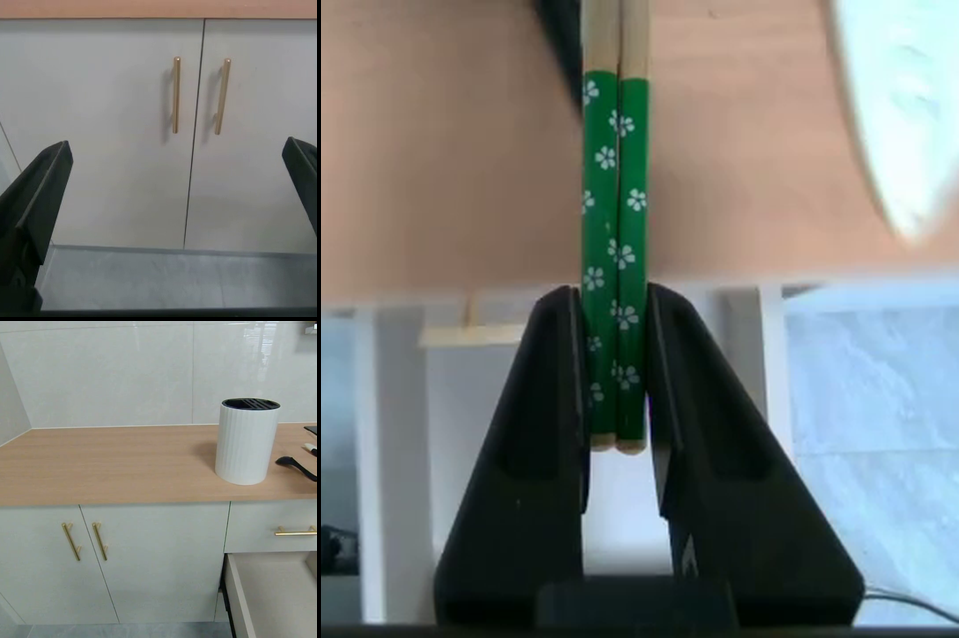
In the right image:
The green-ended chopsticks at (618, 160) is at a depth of 0.122 m.
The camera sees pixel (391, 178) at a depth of 0.211 m.
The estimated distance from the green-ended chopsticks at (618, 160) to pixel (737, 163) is 0.108 m.
